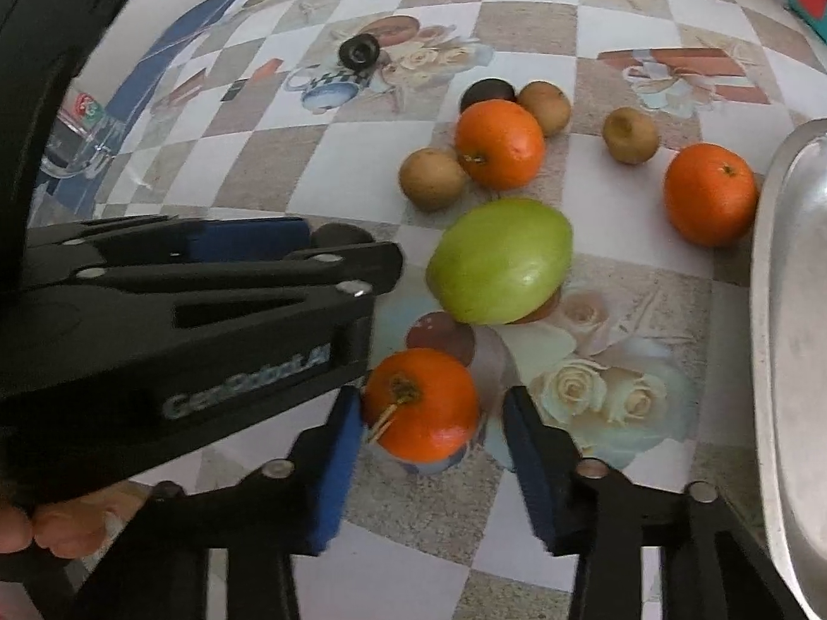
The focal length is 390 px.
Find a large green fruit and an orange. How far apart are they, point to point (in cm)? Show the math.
Large green fruit: at (500, 263), depth ≈ 11.4 cm
Orange: at (710, 189), depth ≈ 10.4 cm
Gap in the image plane ≈ 8.0 cm
Depth gap = 11.4 − 10.4 = 1.0 cm
Total distance = √(gap in the image plane² + depth gap²) = √(8.0² + 1.0²) = 8.1 cm
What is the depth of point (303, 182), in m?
0.19
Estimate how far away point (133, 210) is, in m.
0.25
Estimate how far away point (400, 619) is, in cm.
10.9
